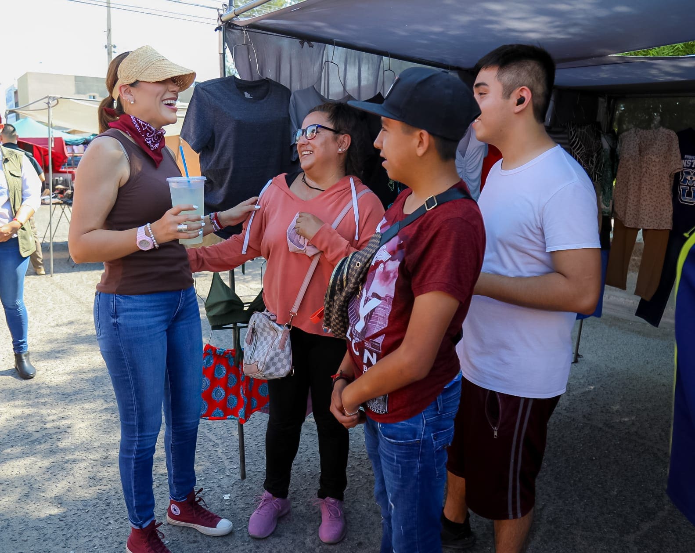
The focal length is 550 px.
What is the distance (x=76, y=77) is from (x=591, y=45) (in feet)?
146

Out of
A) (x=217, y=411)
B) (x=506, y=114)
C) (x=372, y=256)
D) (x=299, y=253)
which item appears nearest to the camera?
(x=372, y=256)

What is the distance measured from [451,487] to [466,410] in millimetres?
601

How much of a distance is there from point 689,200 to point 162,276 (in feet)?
14.1

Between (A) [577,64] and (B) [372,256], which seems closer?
(B) [372,256]

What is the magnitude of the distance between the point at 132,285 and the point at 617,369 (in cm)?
449

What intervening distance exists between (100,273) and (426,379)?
818cm

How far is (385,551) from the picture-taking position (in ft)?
6.40

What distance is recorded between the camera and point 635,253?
6383 millimetres

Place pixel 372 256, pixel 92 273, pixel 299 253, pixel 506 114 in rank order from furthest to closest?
pixel 92 273, pixel 299 253, pixel 506 114, pixel 372 256

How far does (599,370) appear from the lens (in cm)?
500

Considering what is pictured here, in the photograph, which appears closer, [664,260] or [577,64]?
[577,64]

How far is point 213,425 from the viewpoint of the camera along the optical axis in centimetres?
384

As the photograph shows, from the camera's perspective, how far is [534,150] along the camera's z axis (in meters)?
2.01

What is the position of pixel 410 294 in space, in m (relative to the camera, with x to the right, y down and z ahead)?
(0.17, 0.05, 1.51)

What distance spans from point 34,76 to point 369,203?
44525 millimetres

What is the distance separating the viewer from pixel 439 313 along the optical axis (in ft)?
4.58

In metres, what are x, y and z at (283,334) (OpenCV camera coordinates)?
(-0.28, 0.26, 2.40)

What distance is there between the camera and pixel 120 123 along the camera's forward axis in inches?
81.4

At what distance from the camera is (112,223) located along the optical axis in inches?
81.2

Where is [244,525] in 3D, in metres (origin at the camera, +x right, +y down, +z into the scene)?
(-0.51, 1.23, 2.72)

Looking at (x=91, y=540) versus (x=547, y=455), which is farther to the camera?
(x=547, y=455)

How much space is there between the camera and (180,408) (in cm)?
244
